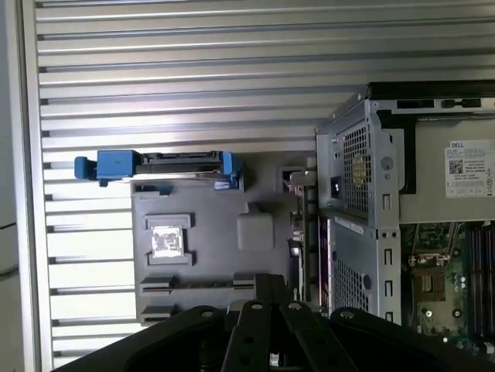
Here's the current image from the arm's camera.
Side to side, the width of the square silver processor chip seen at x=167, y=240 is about 3.6 centimetres.
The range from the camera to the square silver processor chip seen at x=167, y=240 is 36.0 centimetres.
